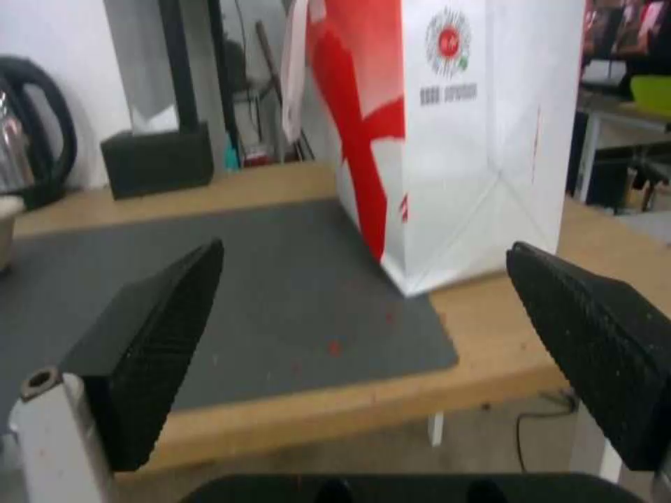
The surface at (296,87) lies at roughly 14 inches from the camera.
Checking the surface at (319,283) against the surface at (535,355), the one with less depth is the surface at (535,355).
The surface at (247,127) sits 69 inches from the camera.
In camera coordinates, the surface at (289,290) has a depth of 14 inches.
